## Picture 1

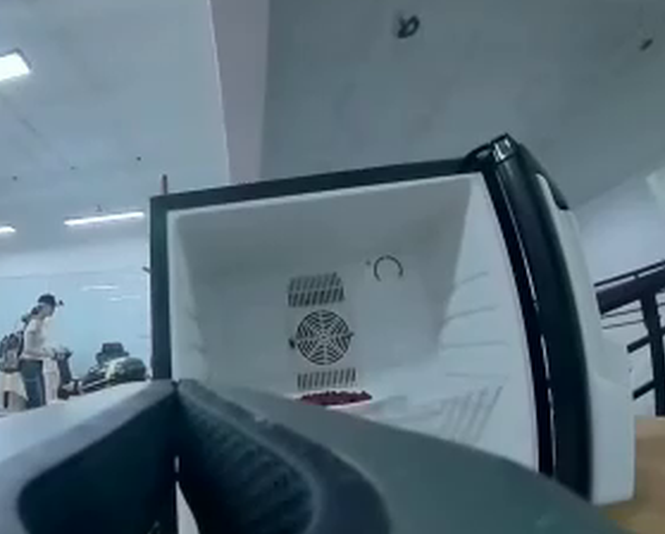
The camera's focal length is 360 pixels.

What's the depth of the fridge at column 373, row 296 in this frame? Estimated at 2.0 ft.
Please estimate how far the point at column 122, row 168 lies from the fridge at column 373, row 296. It comes to 14.2 ft.
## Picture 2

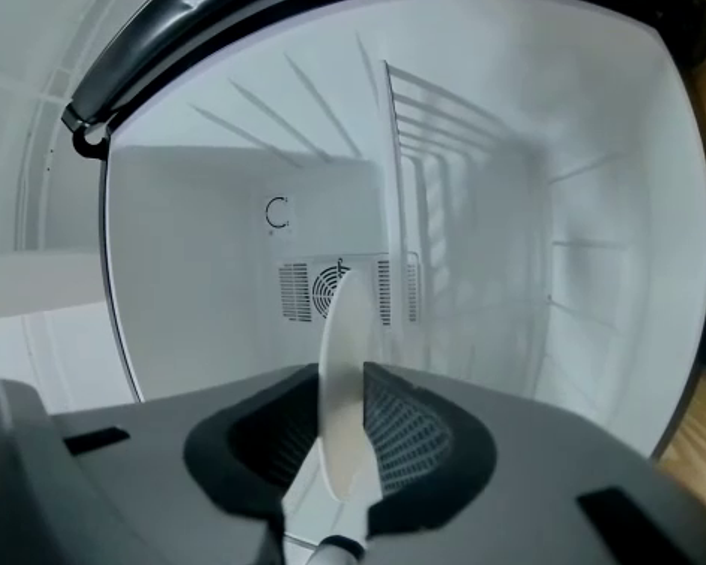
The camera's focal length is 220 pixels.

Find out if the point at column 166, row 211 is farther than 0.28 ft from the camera yes
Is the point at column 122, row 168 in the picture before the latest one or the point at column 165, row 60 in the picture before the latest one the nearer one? The point at column 165, row 60 in the picture before the latest one is the nearer one.
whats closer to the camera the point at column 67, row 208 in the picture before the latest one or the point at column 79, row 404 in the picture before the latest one It's the point at column 79, row 404 in the picture before the latest one.
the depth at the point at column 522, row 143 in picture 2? Maybe 0.6 ft.
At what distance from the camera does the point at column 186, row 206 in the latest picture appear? Somewhere near 0.7 ft.
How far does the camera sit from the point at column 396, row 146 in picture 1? Maybe 15.2 ft.
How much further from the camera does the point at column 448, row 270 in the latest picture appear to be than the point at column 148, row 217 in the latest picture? By about 0.3 ft.
